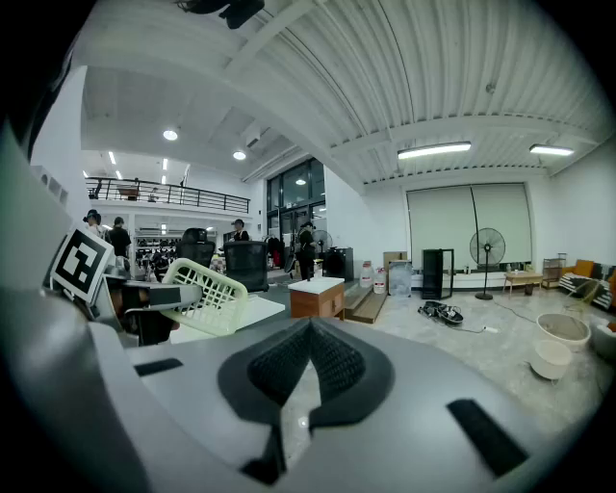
**Question:** Can you tell how far point (306, 202) is from the camera? Use cm. A rough figure will do. Don't use digits.
**Answer:** Five hundred fifty-four centimetres

**Question:** What's the length of the vector from point (401, 151) to point (306, 202)? Use cm. A rough figure will do. Don't use digits.
**Answer:** Four hundred eleven centimetres

**Question:** Is point (335, 157) less than 100 centimetres away from where the picture was taken? Write 1 for yes and 0 for no.
**Answer:** 0

